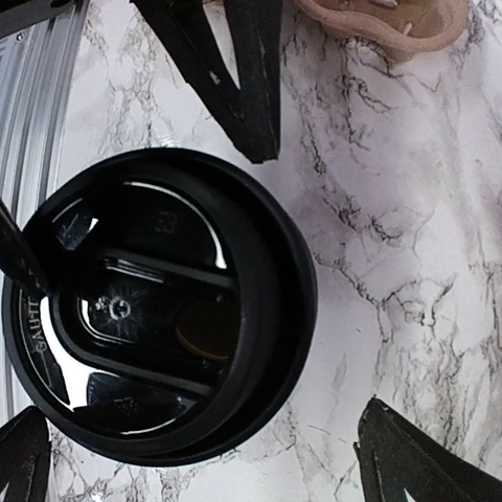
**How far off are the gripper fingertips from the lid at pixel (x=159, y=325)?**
around 1.5 in

